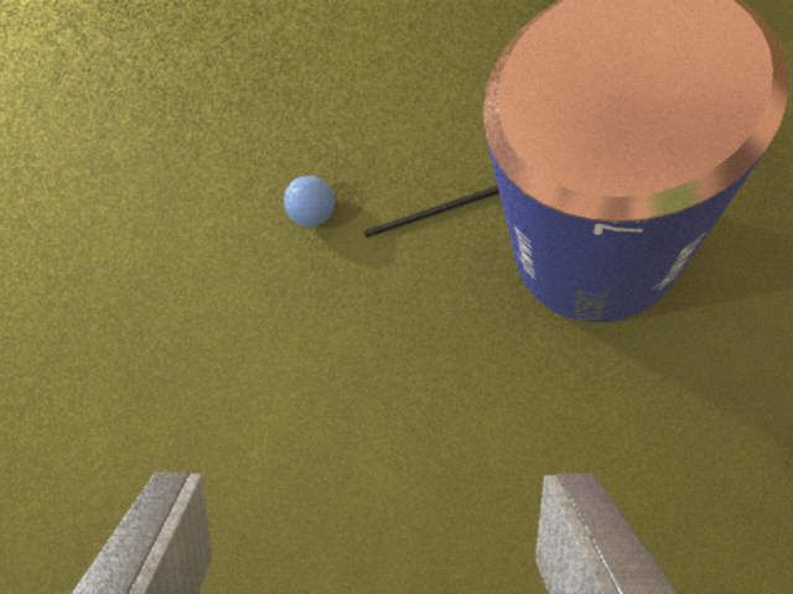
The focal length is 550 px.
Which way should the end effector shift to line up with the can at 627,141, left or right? right
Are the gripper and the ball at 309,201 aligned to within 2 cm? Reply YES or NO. NO
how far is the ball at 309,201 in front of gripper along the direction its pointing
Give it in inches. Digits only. 7
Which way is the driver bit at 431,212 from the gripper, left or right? right
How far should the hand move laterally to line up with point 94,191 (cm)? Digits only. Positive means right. -18
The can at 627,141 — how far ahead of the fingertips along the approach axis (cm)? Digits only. 5
